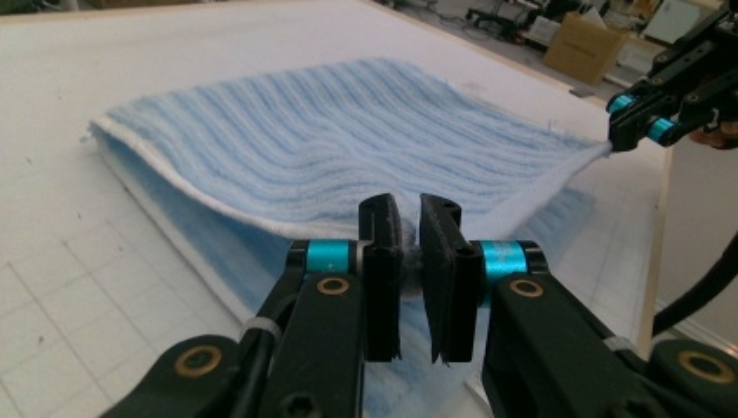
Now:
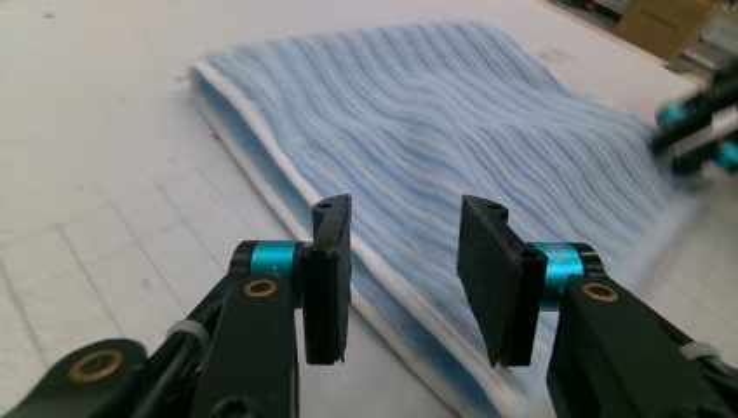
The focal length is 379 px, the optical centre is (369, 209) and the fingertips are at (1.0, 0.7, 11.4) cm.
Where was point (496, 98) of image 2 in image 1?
[398, 124]
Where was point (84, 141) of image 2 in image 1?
out of view
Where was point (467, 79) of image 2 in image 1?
[370, 108]
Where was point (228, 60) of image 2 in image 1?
[127, 109]
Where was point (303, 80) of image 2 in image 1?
[204, 118]
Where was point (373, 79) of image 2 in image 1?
[276, 114]
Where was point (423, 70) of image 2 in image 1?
[328, 102]
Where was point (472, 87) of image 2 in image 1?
[375, 116]
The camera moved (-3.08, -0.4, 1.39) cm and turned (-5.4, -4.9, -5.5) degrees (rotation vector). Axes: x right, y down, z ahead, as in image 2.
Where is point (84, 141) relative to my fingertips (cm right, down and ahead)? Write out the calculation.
Match in image 1: out of view, so can't triangulate
Depth ≈ 17.9 cm
Right of the camera = (x - centre x) · depth / focal length = (84 - 369) · 17.9 / 379 = -13.5 cm
Down from the camera = (y - centre y) · depth / focal length = (141 - 209) · 17.9 / 379 = -3.2 cm
From the fingertips = (right, down, depth) - fingertips = (-13.5, -3.2, 17.9) - (1.0, 0.7, 11.4) = (-14.5, -3.9, 6.5) cm
Between the fingers? no
